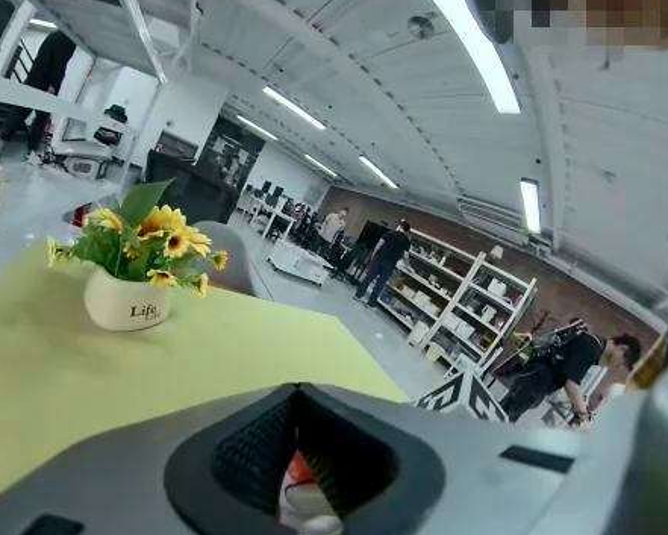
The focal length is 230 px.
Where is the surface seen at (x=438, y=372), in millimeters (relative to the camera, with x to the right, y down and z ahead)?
(1619, 1551, 3243)

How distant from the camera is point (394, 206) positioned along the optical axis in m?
5.403

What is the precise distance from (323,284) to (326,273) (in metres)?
0.334

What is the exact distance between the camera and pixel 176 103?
10.651 ft

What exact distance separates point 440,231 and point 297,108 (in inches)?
137.77

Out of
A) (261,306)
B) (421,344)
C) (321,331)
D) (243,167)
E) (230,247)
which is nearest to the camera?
(261,306)

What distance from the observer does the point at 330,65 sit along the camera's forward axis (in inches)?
88.19

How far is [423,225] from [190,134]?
5207mm

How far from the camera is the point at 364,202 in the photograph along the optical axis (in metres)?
5.410

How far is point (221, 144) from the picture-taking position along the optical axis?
4218mm

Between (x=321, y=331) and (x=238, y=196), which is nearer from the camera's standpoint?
(x=321, y=331)

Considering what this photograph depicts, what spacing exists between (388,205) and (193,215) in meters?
5.065

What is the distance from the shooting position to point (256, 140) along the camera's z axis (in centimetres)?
448.4

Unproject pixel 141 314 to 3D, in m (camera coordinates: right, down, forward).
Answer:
(-0.253, 0.064, 0.235)

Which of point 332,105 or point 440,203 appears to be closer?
point 332,105

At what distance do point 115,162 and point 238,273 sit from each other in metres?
4.884

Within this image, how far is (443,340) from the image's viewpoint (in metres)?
3.673

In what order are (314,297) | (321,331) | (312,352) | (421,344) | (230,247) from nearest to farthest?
(312,352) → (321,331) → (230,247) → (314,297) → (421,344)

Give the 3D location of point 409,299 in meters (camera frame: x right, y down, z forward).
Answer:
(1.457, 0.600, 4.379)

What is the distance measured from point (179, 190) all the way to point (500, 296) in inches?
167.25

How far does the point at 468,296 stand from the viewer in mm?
3734

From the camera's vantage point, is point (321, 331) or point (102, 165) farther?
point (102, 165)

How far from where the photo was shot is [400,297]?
15.054 ft
